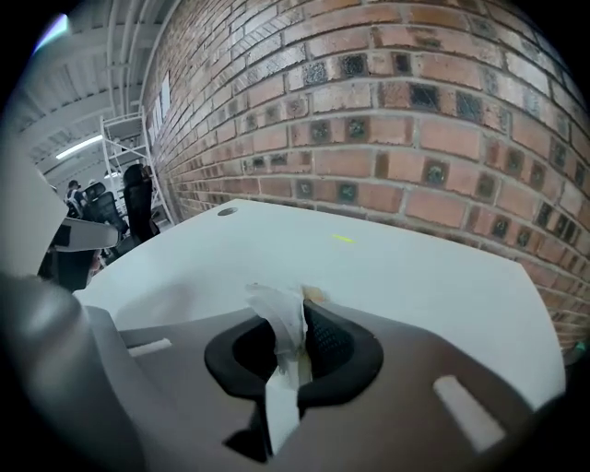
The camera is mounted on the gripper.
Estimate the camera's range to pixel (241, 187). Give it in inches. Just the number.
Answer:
17
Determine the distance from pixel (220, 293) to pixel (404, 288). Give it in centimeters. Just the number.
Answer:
21
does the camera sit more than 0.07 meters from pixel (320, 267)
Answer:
Yes
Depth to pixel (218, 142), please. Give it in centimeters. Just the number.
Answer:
40
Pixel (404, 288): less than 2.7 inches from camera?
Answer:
No
